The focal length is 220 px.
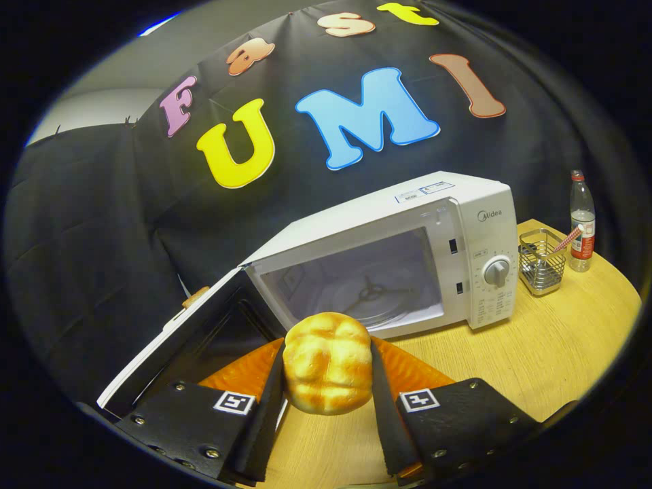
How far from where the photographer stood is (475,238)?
20.6 cm

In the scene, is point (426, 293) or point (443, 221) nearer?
point (443, 221)

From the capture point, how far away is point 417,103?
1.464ft

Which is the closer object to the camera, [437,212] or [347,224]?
[437,212]

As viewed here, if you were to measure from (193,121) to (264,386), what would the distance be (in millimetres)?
977

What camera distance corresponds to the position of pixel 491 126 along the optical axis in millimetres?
397

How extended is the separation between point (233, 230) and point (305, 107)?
1.717 ft

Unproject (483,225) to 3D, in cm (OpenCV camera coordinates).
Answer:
(17.0, -2.6, 19.6)

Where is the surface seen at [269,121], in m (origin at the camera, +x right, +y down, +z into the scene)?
(-0.177, -0.444, 0.580)

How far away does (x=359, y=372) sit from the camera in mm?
99

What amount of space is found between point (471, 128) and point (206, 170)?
865 millimetres

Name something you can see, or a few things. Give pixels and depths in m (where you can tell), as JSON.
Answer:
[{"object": "turntable hub", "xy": [371, 293]}, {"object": "bottle", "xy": [581, 221]}, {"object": "tabletop", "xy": [539, 367]}, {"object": "wire basket", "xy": [541, 270]}, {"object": "microwave", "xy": [403, 224], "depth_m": 0.234}, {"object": "bun", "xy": [327, 363], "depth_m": 0.104}]

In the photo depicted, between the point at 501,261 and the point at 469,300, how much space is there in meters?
0.08

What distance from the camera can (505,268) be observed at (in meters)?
0.21

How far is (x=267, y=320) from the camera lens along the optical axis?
326mm

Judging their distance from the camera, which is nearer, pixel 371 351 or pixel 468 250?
pixel 371 351

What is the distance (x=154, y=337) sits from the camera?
62.0 centimetres

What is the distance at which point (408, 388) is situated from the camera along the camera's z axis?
0.238ft
